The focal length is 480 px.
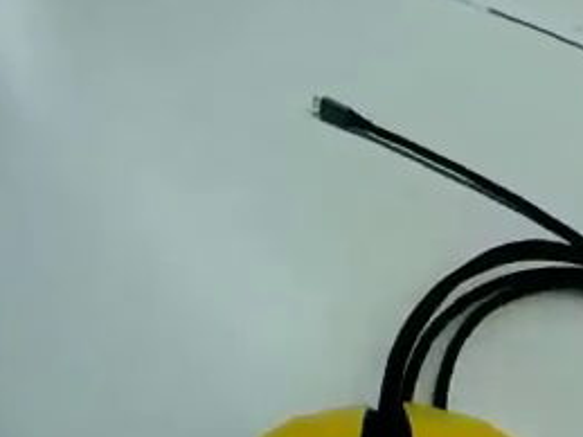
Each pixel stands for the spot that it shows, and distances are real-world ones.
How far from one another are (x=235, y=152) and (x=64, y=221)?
0.094m

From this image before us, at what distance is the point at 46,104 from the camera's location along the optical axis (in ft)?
0.960

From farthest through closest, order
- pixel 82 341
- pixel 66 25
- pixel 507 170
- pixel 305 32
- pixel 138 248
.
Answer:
pixel 66 25, pixel 305 32, pixel 507 170, pixel 138 248, pixel 82 341

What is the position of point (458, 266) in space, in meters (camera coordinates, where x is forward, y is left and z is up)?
(0.181, -0.066, -0.020)

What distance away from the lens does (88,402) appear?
14.8 cm

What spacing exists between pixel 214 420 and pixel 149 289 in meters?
0.061

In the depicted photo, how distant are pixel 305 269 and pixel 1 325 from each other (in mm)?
133

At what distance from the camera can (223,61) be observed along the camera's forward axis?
31.7 cm

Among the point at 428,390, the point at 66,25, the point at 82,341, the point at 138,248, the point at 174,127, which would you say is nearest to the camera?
the point at 428,390

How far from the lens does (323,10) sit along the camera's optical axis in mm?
386

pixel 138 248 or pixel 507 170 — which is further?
pixel 507 170

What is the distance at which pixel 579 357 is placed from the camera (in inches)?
5.73

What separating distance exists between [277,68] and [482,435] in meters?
0.266

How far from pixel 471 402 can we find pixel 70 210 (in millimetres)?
194

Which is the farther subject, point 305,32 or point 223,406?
point 305,32

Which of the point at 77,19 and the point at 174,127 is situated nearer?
the point at 174,127

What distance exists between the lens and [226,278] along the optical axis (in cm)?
18.4

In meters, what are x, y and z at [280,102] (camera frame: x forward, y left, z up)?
(0.274, 0.008, 0.068)

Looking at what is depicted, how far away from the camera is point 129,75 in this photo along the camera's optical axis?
31.2 centimetres

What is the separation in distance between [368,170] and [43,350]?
167mm

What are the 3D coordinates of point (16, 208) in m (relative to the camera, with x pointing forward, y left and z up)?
(0.219, 0.146, 0.004)

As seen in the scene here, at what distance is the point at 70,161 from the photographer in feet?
0.802

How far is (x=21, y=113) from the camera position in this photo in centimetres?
28.8
